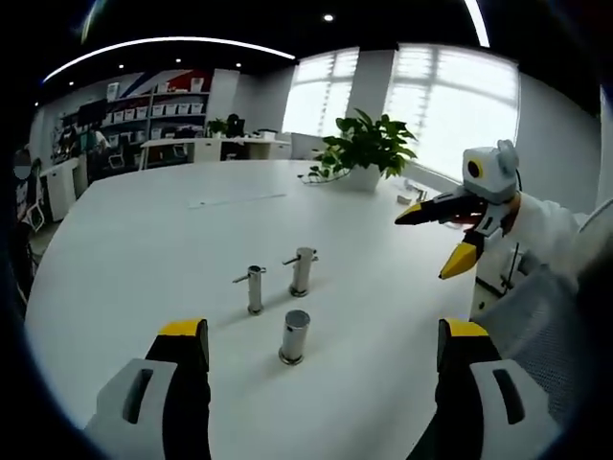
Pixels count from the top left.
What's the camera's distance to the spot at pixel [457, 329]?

approx. 79 mm

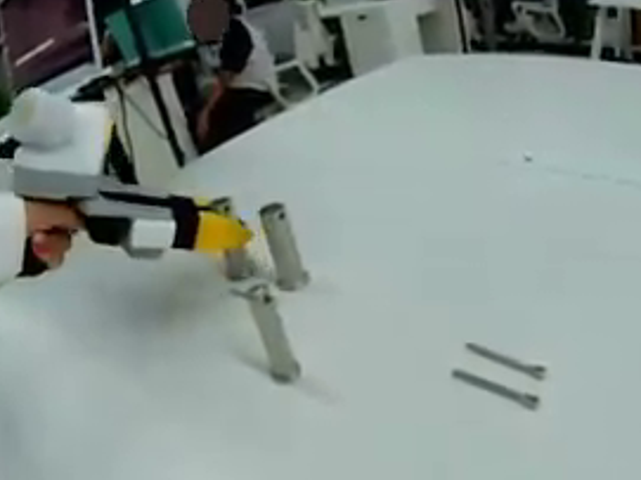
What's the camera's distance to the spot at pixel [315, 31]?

approx. 3656 mm

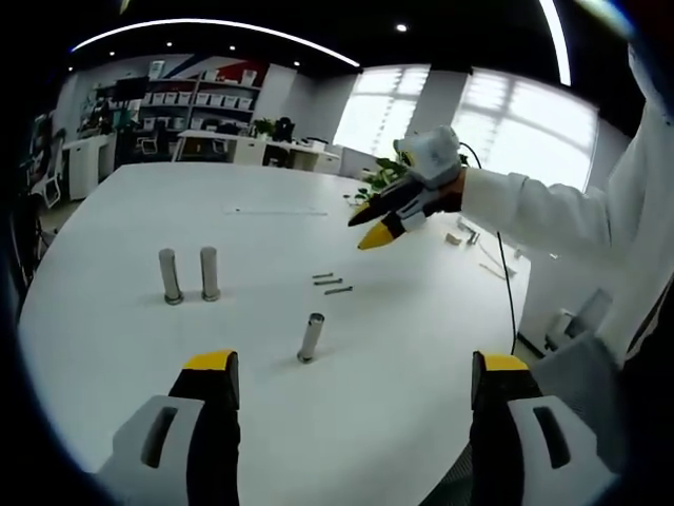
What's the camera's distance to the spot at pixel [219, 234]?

approx. 359 mm

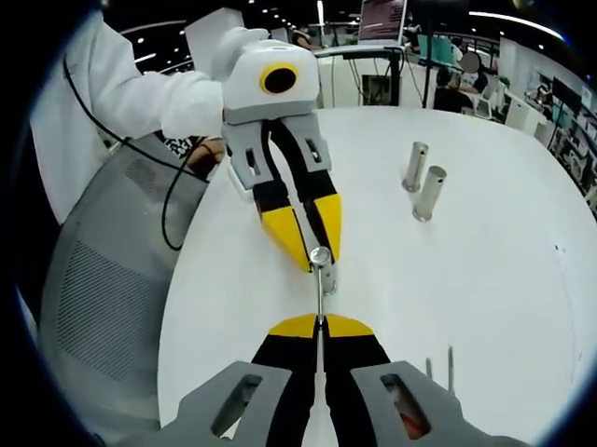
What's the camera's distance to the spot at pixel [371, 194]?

approx. 241 mm

